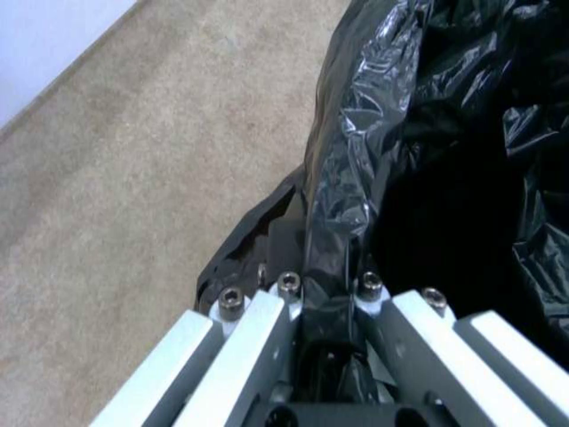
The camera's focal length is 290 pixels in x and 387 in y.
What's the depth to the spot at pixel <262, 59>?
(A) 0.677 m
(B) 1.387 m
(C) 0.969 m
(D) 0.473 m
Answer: (A)
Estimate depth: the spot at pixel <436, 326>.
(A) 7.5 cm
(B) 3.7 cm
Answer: (A)
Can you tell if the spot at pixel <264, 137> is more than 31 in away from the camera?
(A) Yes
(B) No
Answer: (B)
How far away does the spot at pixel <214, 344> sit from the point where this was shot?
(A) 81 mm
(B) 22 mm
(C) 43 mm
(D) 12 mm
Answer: (A)
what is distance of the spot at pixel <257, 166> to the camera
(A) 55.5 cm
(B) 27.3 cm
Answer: (A)
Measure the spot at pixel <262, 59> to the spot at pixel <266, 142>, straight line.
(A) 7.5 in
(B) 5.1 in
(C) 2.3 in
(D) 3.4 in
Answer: (A)
